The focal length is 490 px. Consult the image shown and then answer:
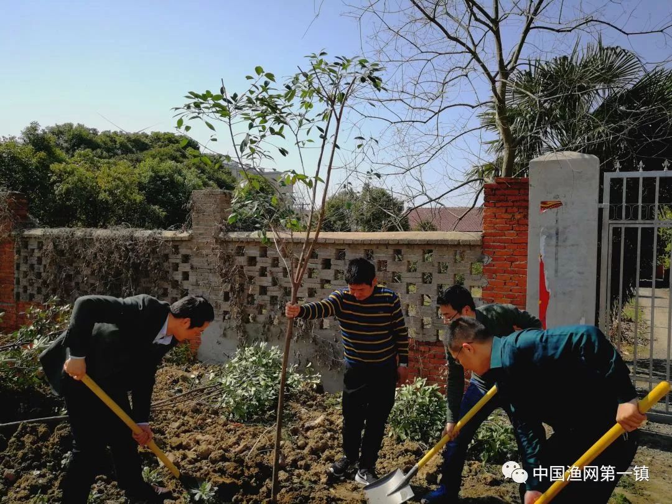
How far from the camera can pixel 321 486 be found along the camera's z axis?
12.4 ft

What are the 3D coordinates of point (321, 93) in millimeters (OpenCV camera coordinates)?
(-104, -1132, 3520)

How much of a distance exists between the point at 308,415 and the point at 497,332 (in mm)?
2457

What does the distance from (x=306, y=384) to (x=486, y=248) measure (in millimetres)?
2607

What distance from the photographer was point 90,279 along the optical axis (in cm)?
793

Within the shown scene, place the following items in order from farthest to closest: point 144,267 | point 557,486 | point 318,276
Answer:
point 144,267, point 318,276, point 557,486

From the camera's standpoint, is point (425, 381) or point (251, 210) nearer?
point (251, 210)

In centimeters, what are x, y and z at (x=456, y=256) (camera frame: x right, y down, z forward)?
(129, 5, 527)

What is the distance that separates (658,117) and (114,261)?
8.03 metres

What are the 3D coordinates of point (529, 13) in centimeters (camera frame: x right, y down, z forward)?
(268, -331, 682)

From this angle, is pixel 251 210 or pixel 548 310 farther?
pixel 548 310

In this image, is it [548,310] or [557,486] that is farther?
[548,310]

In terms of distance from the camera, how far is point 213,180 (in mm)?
22203

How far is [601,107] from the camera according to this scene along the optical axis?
6.97 meters

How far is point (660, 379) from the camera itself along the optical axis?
6180 mm

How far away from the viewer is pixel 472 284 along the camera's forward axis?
205 inches

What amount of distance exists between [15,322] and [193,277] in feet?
14.3

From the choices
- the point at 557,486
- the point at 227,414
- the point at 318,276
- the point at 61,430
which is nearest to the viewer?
the point at 557,486

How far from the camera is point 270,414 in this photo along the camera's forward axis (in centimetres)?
505

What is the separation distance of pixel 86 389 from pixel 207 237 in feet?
13.3

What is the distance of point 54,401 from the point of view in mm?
4766

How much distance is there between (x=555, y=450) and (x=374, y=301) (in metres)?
1.72

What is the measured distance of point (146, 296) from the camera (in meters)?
3.24
